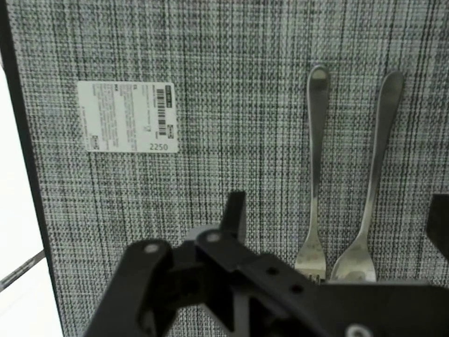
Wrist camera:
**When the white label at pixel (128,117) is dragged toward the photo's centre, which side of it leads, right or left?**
Right.

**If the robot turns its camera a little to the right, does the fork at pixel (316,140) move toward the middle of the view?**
Yes.

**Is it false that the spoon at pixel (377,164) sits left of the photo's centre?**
Yes.

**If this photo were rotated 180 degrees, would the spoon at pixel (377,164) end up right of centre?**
No.

